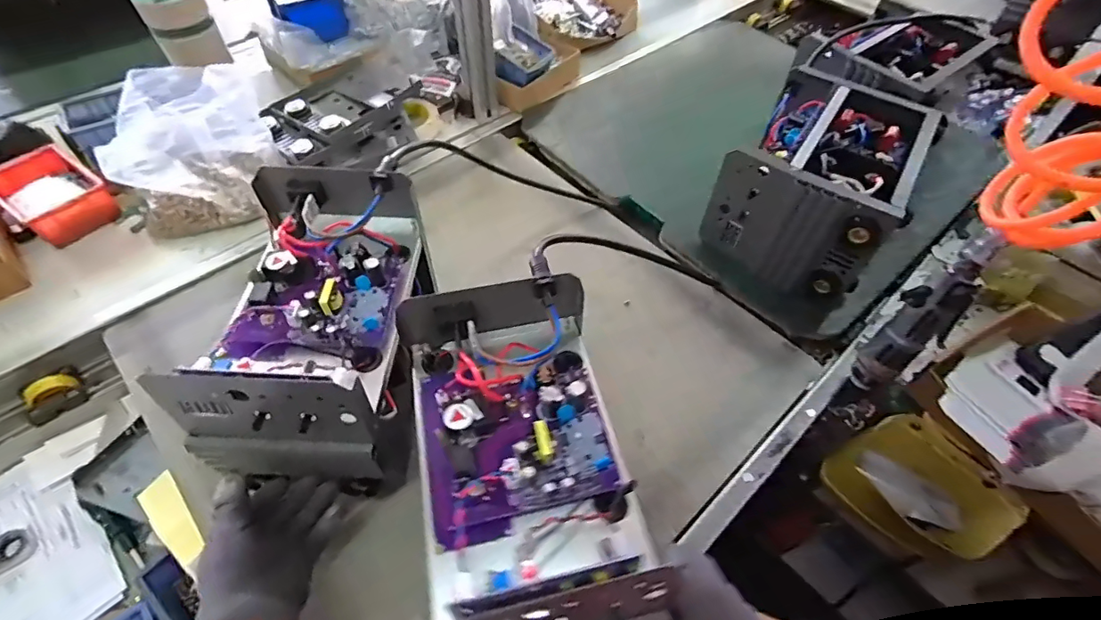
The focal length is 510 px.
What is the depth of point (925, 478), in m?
0.54
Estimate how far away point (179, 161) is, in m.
0.58
